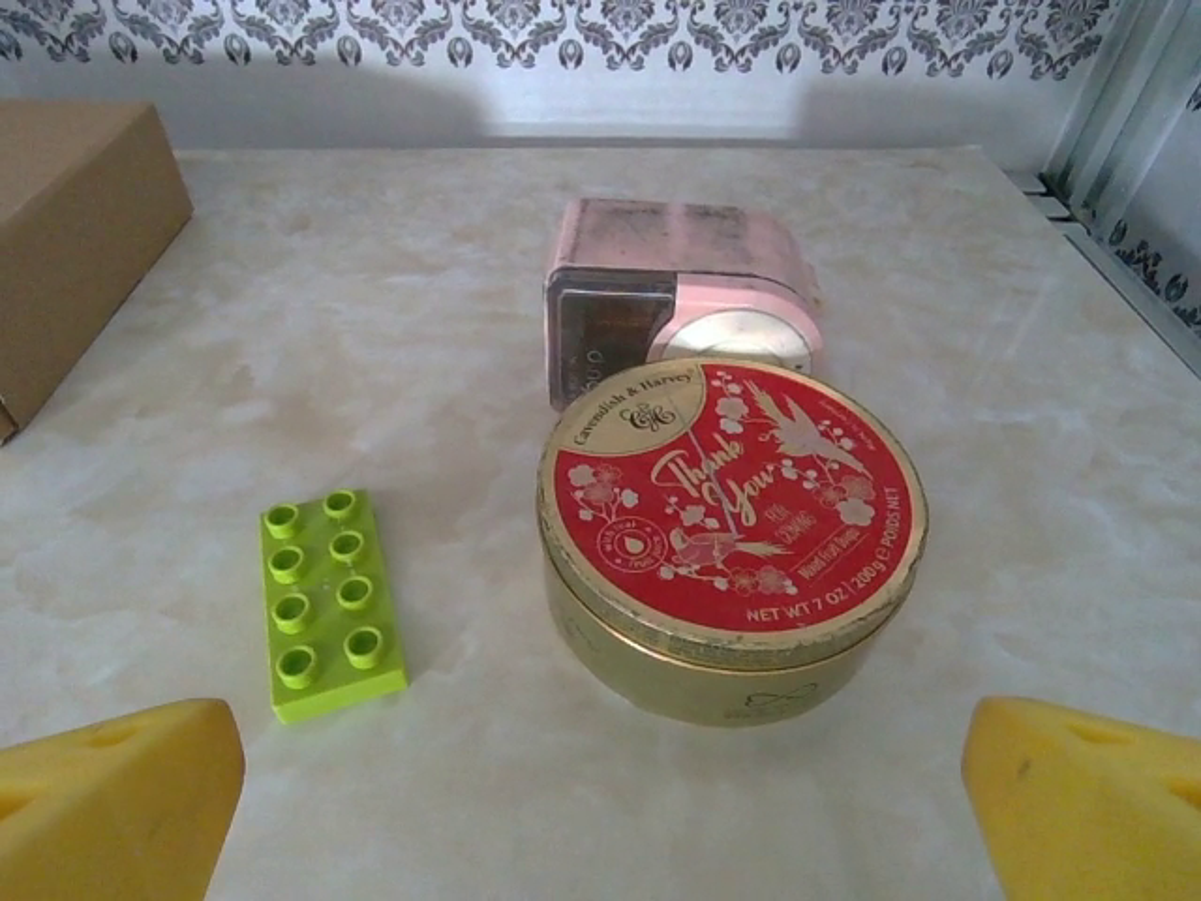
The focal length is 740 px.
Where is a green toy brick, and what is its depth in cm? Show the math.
Position in the image: (334, 648)
Opposite edges: (266, 616), (389, 591)
Span in pixels = sqrt((389 - 266)^2 + (616 - 591)^2) = 126 px
Real span: about 3.1 cm
Depth = focal length * real span / span in pixels = 740 * 3.1 / 126 = 18.2 cm
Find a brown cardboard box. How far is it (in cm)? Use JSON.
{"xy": [94, 196], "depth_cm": 28.1}
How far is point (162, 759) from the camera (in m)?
0.078
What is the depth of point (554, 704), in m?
0.186
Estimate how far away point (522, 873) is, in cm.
15.9
